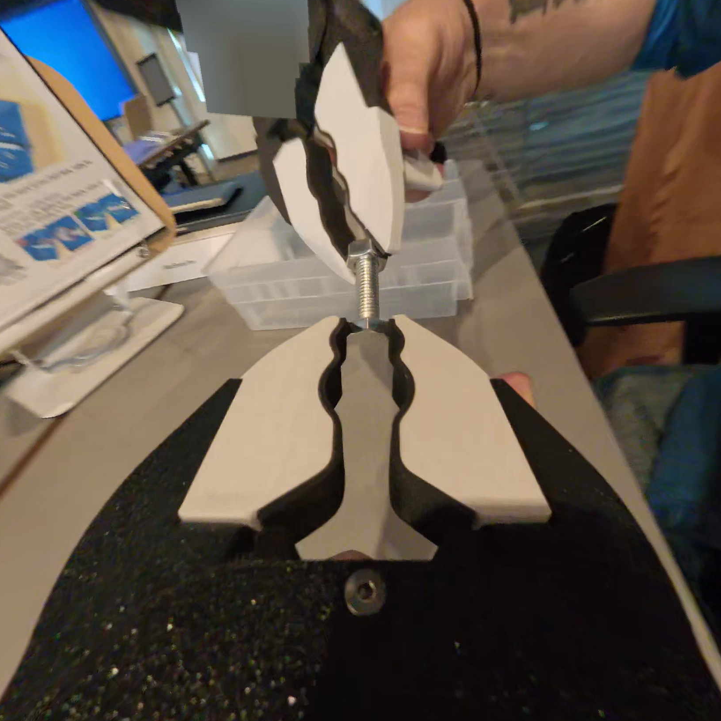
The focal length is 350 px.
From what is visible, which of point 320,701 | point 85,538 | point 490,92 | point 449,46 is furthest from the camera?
point 490,92

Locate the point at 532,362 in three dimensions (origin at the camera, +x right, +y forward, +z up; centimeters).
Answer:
(15.9, 32.4, -0.1)

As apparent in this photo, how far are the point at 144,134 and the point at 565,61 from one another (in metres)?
3.089

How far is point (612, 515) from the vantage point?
0.062 meters

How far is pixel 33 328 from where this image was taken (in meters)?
0.385

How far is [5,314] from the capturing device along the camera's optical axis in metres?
0.380

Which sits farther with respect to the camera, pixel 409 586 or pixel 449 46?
pixel 449 46

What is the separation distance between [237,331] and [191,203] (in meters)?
0.294

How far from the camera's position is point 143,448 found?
38.0 centimetres

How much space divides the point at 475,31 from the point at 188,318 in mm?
493

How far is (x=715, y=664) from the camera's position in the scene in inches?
6.82

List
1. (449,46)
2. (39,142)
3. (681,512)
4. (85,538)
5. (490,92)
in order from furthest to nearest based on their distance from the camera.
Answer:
(39,142)
(681,512)
(490,92)
(449,46)
(85,538)

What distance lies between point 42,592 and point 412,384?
380mm

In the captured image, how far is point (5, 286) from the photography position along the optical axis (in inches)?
14.95

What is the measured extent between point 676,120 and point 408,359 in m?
0.883

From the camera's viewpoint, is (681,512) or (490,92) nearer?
(490,92)

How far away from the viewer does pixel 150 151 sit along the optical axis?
2317mm

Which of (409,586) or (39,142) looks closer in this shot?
(409,586)

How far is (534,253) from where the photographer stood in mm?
1739

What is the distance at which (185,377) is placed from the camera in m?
0.445

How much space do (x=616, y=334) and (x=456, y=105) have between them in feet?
3.321

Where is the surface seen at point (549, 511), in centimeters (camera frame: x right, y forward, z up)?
(3.4, 6.3, -2.7)

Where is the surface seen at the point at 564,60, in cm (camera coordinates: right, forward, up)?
(15.3, 25.2, 22.5)
